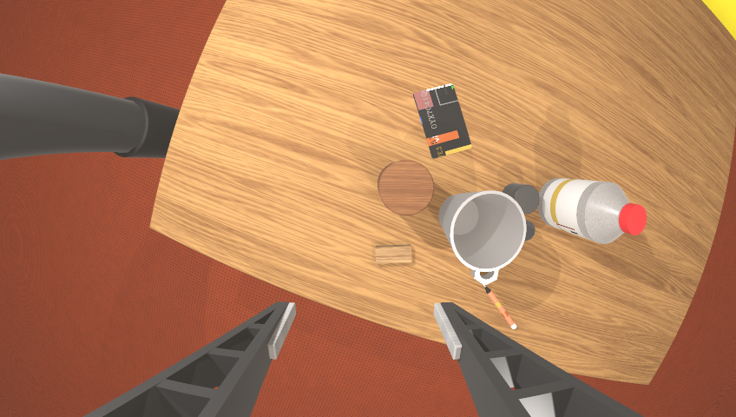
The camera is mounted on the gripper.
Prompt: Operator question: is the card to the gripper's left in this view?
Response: no

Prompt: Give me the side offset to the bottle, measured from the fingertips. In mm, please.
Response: 232 millimetres right

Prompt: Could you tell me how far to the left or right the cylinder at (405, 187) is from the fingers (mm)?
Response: 40 millimetres right

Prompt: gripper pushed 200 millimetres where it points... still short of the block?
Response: yes

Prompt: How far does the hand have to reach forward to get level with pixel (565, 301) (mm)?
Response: 282 millimetres

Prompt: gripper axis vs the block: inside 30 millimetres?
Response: no

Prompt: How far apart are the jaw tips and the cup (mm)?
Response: 297 millimetres

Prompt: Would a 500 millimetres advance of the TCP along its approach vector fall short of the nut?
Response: no

